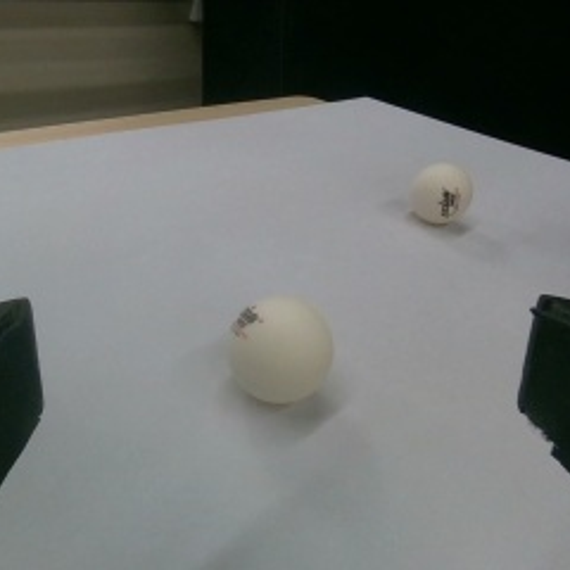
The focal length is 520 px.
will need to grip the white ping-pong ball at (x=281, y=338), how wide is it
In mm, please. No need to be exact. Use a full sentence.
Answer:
The width of the white ping-pong ball at (x=281, y=338) is 36 mm.
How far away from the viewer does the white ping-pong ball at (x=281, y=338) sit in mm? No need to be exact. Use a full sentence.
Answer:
The white ping-pong ball at (x=281, y=338) lies at roughly 179 mm from the camera.
